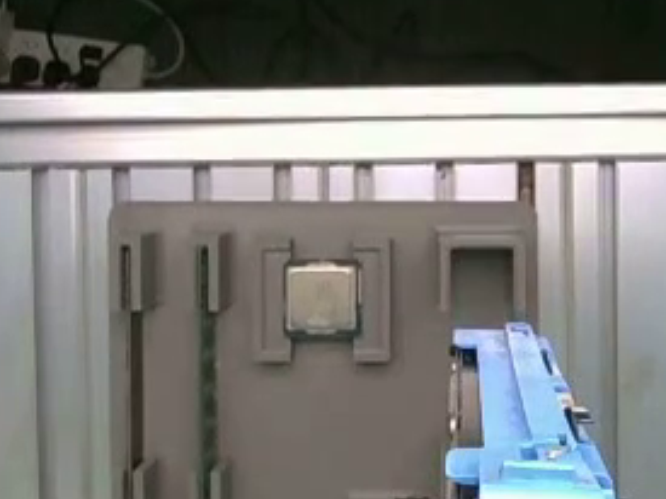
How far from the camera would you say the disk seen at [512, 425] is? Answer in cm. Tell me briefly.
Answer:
The camera is separated from the disk seen at [512, 425] by 17.5cm.
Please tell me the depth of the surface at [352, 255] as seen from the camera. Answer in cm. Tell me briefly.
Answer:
The range from the camera to the surface at [352, 255] is 46.3cm.
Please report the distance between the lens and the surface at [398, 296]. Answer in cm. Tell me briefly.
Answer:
Along the camera's viewing axis, the surface at [398, 296] is 46.7cm out.
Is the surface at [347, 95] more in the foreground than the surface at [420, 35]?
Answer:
yes
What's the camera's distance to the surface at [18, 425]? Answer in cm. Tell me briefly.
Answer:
The surface at [18, 425] sits 50.7cm from the camera.
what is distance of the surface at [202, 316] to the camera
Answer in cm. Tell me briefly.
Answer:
In this image, the depth of the surface at [202, 316] is roughly 46.1cm.
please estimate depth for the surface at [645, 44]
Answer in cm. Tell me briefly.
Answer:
Looking through the camera, the surface at [645, 44] is about 125.5cm away.
